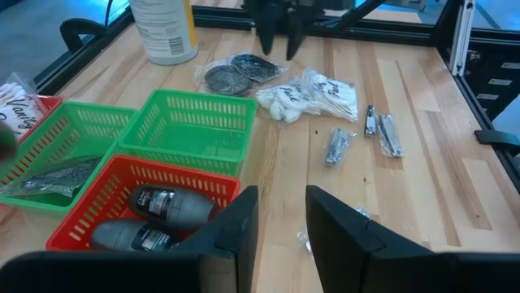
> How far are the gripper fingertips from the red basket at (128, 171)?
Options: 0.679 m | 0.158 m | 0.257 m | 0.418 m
0.257 m
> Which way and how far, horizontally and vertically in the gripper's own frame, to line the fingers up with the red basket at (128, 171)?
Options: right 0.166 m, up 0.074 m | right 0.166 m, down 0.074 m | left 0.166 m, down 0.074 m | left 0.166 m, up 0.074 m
left 0.166 m, down 0.074 m
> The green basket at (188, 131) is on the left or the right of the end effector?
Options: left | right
left
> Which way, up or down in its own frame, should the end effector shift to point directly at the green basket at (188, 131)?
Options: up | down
down
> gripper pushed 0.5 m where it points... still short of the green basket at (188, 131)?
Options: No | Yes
No
